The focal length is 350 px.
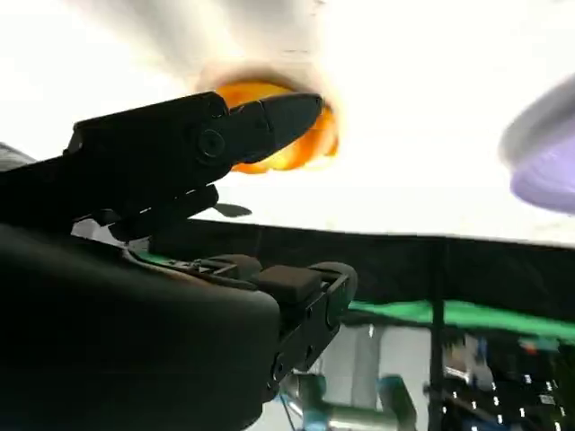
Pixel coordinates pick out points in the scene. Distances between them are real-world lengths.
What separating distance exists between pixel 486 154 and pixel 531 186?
4.6 cm

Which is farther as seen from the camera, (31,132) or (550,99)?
(31,132)

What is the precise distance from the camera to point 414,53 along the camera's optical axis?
0.588ft

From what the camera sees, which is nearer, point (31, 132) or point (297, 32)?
point (297, 32)

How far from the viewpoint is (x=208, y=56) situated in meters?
0.20

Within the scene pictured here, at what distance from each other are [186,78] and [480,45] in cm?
16.7

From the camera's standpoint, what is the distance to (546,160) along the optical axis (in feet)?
0.78

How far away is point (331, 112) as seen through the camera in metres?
0.24

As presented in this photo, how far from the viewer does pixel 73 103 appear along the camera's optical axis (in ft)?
0.89

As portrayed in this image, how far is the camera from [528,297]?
0.72 metres

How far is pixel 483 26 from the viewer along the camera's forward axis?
158 mm

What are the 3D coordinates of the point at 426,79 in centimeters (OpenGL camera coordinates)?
(7.8, 7.8, -19.6)

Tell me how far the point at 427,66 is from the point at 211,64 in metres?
0.12

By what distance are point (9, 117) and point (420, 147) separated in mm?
348

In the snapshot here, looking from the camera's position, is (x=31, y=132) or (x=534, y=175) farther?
(x=31, y=132)

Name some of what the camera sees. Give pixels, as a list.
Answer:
- roll (296, 148)

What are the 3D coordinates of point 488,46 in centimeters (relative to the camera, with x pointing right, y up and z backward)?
(9.7, 8.4, -16.9)

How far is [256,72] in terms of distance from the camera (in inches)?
8.22
